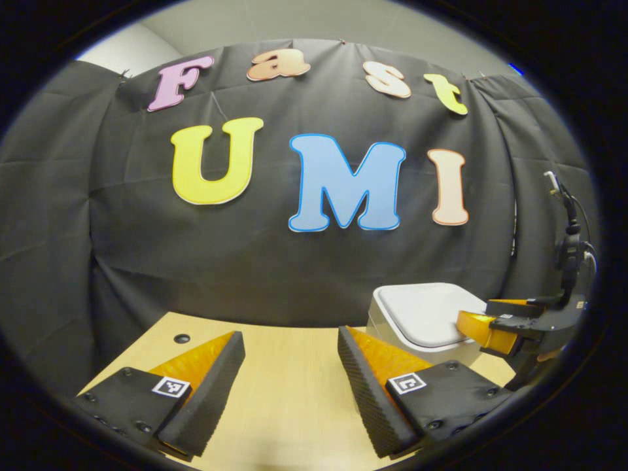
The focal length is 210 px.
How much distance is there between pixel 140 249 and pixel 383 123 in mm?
993

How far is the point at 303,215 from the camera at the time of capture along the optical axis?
0.593m

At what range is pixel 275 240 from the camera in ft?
1.965

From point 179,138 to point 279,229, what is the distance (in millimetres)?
513

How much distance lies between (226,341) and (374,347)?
0.097 m

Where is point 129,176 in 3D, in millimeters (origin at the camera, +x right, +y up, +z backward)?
(-676, 265, -525)

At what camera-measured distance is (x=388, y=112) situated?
1.925ft

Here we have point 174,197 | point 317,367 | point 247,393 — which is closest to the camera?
point 247,393

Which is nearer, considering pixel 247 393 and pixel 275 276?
pixel 247 393

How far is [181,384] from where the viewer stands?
54mm

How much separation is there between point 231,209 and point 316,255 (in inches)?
11.74

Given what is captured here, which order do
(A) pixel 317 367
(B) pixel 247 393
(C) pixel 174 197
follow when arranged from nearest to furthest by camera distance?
(B) pixel 247 393
(A) pixel 317 367
(C) pixel 174 197

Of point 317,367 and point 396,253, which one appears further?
point 396,253

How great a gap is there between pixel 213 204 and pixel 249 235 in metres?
0.159

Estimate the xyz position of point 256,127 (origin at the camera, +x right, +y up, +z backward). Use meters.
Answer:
(-0.169, 0.393, -0.563)

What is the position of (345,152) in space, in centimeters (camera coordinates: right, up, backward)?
(10.3, 28.6, -59.0)

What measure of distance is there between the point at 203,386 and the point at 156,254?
0.707m

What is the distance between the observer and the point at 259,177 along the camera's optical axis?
0.578 meters

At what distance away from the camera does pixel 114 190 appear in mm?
519

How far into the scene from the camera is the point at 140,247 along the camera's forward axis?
0.557m

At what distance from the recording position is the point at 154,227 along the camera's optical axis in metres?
0.557

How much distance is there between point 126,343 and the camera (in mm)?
589
